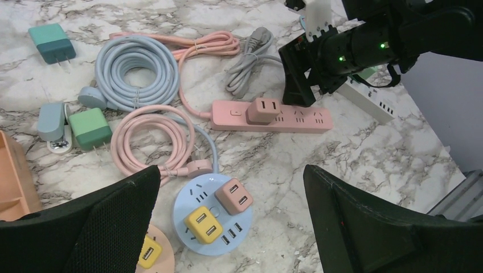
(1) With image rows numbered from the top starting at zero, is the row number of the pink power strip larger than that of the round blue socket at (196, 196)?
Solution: no
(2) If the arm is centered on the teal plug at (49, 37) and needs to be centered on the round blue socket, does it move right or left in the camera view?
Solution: right
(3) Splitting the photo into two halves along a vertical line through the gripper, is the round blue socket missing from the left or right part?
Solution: right
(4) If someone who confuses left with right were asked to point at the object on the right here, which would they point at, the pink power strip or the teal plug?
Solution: the teal plug
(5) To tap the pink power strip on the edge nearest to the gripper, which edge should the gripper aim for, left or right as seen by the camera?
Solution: left
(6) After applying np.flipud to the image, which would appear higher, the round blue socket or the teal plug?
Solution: the round blue socket
